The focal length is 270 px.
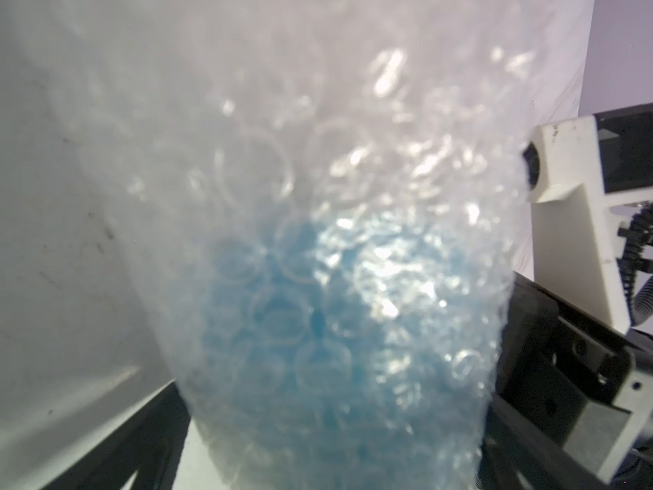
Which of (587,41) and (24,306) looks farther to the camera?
(587,41)

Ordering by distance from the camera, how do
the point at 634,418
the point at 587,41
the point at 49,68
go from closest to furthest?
1. the point at 49,68
2. the point at 634,418
3. the point at 587,41

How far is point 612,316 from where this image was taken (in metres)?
0.101

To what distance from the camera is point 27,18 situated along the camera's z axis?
67 mm

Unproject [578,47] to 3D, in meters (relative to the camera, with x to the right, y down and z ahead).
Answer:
(0.312, -0.229, 0.328)

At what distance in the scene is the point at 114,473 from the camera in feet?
0.209

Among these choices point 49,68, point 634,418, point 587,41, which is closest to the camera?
point 49,68

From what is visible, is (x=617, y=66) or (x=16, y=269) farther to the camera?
(x=617, y=66)

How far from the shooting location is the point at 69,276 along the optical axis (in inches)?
3.15

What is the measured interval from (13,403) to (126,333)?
1.15 inches

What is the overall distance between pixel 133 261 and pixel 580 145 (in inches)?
6.54

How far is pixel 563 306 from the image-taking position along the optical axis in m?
0.113

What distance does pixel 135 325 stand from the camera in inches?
3.66

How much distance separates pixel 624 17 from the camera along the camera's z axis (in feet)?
1.258

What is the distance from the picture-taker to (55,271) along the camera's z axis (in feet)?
0.256

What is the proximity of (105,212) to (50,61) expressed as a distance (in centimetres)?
3.7

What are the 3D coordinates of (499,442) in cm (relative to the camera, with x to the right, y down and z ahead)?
(4.7, 5.0, 7.3)

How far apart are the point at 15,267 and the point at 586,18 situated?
0.548 metres

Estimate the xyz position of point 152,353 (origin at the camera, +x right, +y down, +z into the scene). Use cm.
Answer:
(-6.1, 3.6, 9.8)

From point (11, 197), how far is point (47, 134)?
17 millimetres

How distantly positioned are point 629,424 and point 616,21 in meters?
0.567

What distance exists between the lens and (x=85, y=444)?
0.091 metres

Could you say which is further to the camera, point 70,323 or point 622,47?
point 622,47
